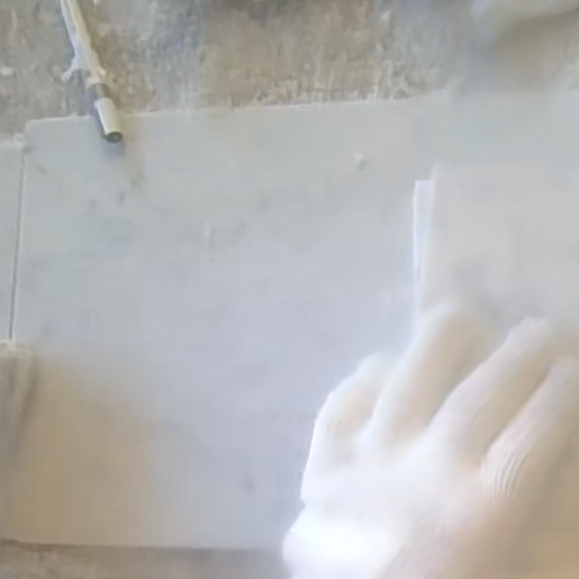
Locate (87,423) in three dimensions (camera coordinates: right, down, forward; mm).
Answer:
(-138, 94, 547)

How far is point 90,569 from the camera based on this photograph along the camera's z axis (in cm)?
53.8

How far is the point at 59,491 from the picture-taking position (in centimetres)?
54.5

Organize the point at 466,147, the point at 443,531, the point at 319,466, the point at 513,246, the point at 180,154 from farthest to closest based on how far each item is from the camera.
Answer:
the point at 180,154 → the point at 466,147 → the point at 513,246 → the point at 319,466 → the point at 443,531

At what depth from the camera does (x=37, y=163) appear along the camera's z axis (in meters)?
0.591

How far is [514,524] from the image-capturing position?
26.4 centimetres

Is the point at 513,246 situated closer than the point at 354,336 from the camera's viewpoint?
Yes

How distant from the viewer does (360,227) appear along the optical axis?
53.0cm

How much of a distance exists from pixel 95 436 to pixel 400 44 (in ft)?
1.134

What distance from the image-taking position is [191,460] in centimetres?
53.8

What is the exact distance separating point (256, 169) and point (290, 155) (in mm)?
25

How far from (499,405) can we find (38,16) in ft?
1.612

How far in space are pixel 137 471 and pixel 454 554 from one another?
13.13 inches

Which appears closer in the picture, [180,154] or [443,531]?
[443,531]

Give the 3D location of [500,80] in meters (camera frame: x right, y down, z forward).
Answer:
(0.143, -0.139, 0.522)

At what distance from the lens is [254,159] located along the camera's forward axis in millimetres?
555

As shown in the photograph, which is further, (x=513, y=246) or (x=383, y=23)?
(x=383, y=23)

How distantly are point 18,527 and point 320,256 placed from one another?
0.277m

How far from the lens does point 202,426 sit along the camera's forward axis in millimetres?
539

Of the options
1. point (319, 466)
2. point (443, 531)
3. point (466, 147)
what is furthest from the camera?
point (466, 147)

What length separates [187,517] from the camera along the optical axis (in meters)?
0.533

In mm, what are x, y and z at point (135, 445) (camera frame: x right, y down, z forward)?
(-106, 110, 546)

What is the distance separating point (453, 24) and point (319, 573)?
410 mm
